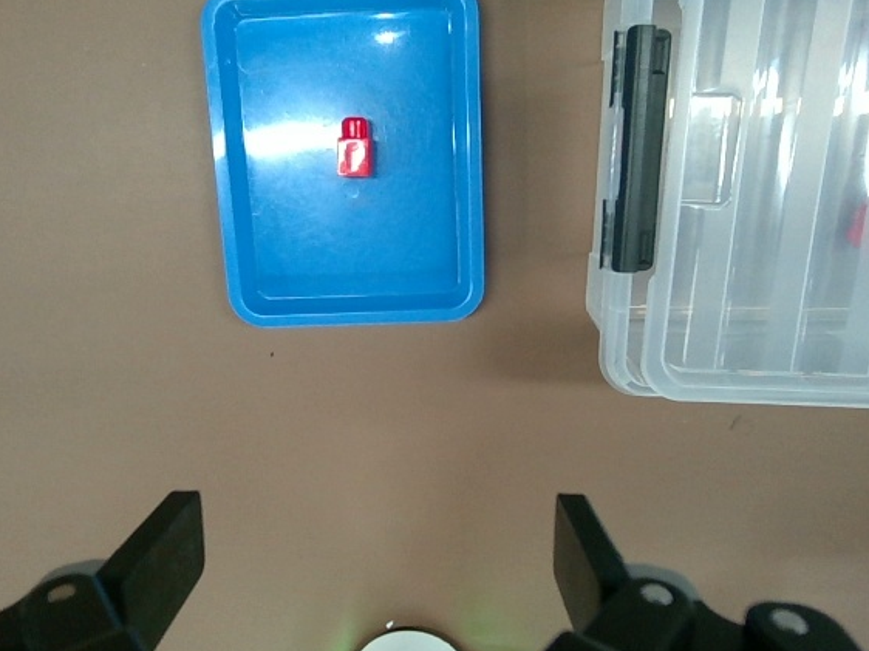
(1) What lateral offset do the fingertips have to make up to be aligned with the black latch? Measure in millimeters.
Solution: right: 175
(2) If the hand keeps moving straight where it points, how far until the fingertips are level with the black latch? Measure in millimeters. Leave out the unit.
Solution: 290
(3) In the end effector frame, what up/down move lines me up with the black latch? Measure in millimeters.
Solution: up: 150
